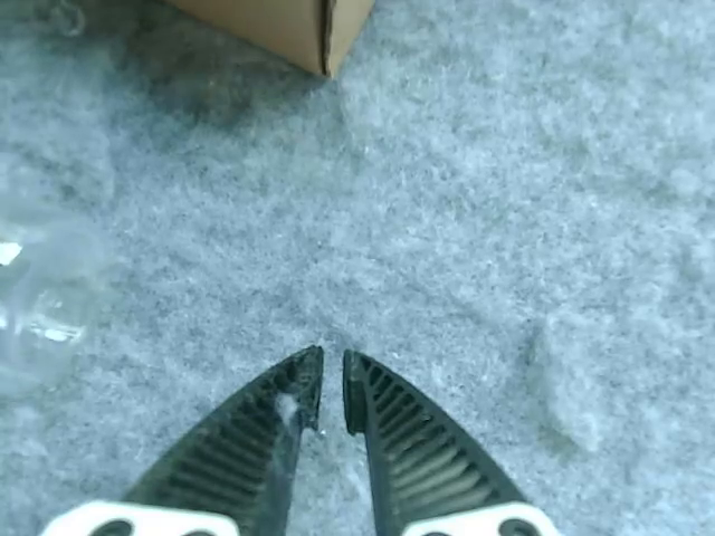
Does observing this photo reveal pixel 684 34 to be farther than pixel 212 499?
Yes

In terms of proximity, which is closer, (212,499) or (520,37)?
(212,499)

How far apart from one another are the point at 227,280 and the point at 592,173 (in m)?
0.106

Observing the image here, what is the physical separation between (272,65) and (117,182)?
0.053 metres

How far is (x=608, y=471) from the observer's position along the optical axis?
13.3cm

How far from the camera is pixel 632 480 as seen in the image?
0.133m

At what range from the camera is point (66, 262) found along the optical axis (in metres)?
0.133

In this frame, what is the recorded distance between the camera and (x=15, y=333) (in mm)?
130

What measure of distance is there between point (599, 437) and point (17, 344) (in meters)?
0.154

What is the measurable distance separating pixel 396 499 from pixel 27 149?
13.1 cm

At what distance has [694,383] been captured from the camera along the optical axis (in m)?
0.137

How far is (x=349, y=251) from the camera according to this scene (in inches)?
5.39

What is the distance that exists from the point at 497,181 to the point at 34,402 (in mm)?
135

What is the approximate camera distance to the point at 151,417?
12.9cm

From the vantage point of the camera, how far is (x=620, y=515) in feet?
0.434

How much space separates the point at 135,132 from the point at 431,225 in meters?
0.085

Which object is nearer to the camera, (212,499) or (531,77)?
(212,499)

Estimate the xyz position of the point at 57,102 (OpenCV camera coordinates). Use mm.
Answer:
(-86, -46, 138)

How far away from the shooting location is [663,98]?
147 millimetres

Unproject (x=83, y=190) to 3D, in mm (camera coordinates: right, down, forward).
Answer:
(-77, -21, 135)

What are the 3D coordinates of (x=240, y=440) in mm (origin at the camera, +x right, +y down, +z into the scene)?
(-24, 31, 92)
